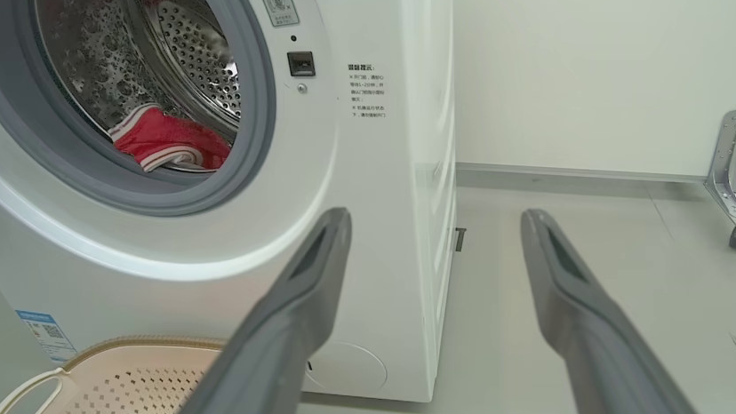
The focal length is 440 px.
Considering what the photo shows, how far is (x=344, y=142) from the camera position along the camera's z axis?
0.385 m

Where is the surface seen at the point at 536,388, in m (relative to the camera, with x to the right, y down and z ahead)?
(0.234, 0.253, 0.584)

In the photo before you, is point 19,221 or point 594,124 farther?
point 594,124

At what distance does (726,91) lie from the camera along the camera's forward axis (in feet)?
2.497

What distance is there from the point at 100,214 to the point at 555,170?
83.6 centimetres

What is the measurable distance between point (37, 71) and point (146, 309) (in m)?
0.294

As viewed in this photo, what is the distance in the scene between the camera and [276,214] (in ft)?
1.527

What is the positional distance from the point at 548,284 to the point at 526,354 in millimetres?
615

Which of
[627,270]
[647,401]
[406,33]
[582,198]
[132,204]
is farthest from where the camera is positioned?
[582,198]

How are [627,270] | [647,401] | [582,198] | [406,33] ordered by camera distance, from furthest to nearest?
[582,198], [627,270], [406,33], [647,401]

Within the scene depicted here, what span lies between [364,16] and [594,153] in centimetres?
75.1

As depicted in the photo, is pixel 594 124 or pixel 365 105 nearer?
pixel 365 105

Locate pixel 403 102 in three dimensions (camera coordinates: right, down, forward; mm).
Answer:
(29, -86, 356)

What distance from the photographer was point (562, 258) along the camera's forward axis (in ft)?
0.310

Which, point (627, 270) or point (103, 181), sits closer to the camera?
point (103, 181)

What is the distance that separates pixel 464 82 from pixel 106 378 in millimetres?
773

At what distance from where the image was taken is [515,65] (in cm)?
84.6

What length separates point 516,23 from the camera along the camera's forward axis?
2.642ft

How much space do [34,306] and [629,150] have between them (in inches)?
41.63

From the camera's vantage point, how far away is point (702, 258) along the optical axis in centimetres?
76.1

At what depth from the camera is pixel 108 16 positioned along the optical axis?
0.712 m

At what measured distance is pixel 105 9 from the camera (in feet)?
2.323

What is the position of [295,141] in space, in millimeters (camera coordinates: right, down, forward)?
(-66, -61, 417)
